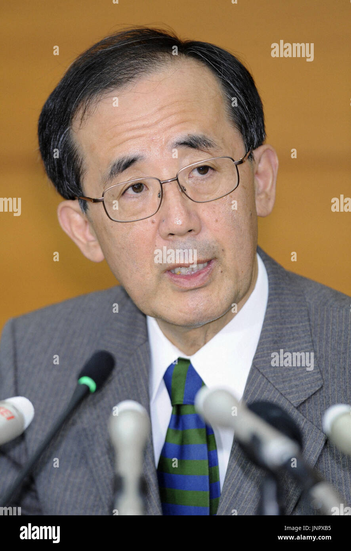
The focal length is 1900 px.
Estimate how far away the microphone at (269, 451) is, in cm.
150.5
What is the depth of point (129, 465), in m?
1.556
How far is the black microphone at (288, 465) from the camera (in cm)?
148.8
